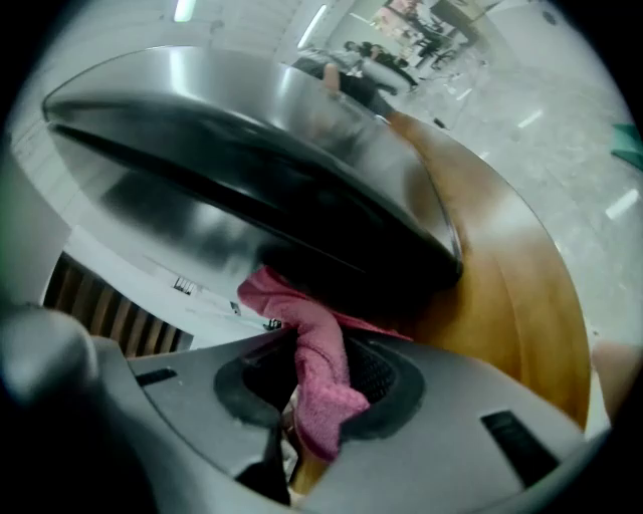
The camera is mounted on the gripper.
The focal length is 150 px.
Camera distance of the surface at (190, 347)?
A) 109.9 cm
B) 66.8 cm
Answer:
A
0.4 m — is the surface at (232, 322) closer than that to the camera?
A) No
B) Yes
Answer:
A
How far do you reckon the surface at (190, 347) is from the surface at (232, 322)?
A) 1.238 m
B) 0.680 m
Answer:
B
